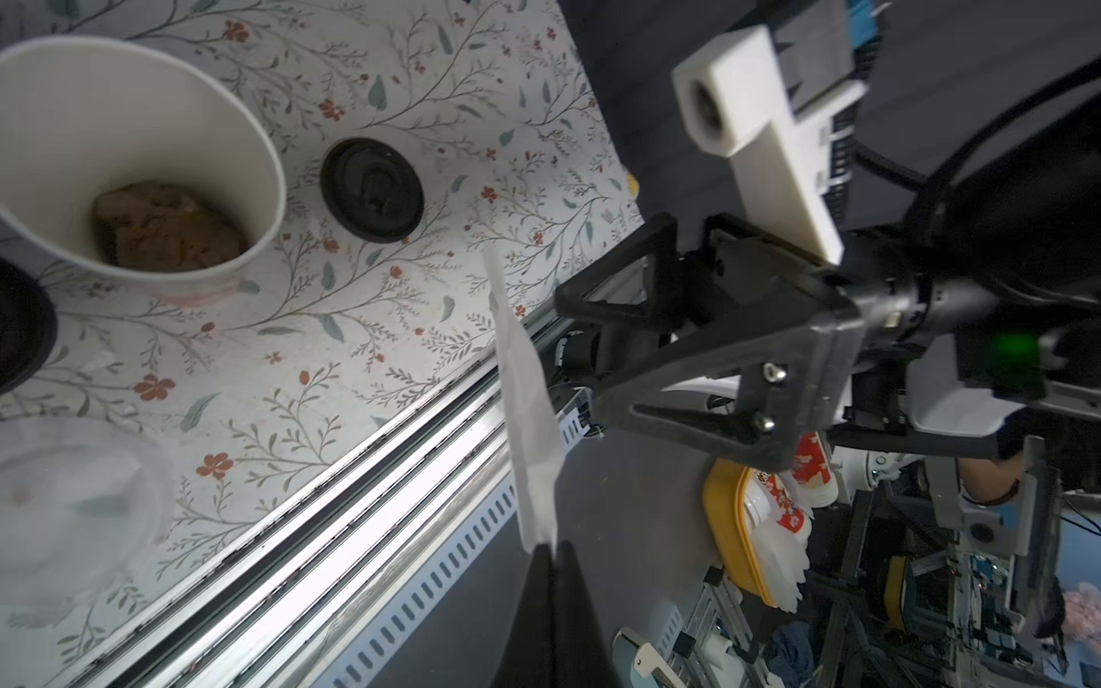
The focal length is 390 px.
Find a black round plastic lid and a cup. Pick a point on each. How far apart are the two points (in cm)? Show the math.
Black round plastic lid: at (373, 192), depth ≈ 34.4 cm
Cup: at (112, 116), depth ≈ 16.9 cm
Difference in the image plane ≈ 4.8 cm
Depth difference = 34.4 − 16.9 = 17.5 cm
Straight-line distance = √(difference in the image plane² + depth difference²) = √(4.8² + 17.5²) = 18.1 cm
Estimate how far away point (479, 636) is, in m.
0.398
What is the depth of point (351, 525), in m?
0.335
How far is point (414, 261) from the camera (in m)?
0.385
